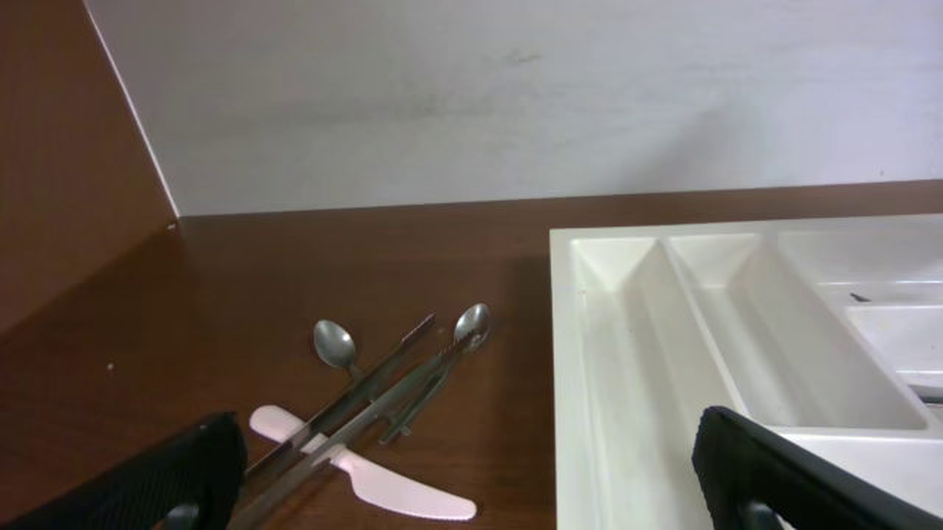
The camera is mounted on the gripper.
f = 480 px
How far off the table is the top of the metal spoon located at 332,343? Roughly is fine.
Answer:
3 centimetres.
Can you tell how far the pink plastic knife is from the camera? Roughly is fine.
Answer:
28 centimetres.
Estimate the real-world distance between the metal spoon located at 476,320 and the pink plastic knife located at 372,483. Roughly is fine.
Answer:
15 centimetres.
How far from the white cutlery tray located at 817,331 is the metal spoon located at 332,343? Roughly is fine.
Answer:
34 centimetres.
